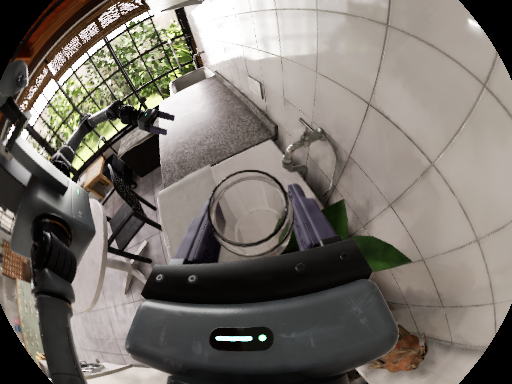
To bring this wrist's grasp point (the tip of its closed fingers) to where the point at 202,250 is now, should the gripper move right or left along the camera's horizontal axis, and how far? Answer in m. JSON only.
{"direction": "left", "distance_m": 0.030}

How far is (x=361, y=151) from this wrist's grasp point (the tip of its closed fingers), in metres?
0.292

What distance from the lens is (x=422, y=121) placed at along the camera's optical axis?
140mm

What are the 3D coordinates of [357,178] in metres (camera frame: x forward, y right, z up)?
(0.361, 0.249, 0.033)

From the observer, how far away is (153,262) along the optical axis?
52.96 inches

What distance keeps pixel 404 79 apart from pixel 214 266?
30.4 cm

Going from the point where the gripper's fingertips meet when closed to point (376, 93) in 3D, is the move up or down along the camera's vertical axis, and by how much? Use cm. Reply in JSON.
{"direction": "up", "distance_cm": 17.6}

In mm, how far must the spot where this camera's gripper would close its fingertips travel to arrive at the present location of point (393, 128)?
262

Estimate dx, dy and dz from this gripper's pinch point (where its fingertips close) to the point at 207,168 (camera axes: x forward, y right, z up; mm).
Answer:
(484, -188, 104)

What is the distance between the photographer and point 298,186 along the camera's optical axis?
137 mm

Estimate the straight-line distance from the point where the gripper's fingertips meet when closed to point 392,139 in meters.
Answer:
0.264

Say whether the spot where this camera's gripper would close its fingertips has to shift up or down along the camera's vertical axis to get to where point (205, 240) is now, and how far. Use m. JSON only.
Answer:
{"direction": "down", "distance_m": 0.019}

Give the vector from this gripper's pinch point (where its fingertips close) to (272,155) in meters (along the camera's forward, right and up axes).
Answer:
(0.469, 0.064, 0.149)

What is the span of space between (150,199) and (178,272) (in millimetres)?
2047

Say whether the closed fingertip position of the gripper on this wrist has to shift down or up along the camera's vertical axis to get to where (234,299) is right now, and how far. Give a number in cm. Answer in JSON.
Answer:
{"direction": "down", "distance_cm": 2.5}

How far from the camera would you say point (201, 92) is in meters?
1.058

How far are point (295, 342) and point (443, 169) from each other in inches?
11.42

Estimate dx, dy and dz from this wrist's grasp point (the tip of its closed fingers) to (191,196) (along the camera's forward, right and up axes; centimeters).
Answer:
(43.4, -23.5, -0.5)

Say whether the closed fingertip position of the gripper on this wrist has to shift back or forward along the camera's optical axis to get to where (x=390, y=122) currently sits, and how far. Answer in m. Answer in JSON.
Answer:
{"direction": "forward", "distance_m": 0.047}

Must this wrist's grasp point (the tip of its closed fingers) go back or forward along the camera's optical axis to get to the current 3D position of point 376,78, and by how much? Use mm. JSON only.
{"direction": "forward", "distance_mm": 24}
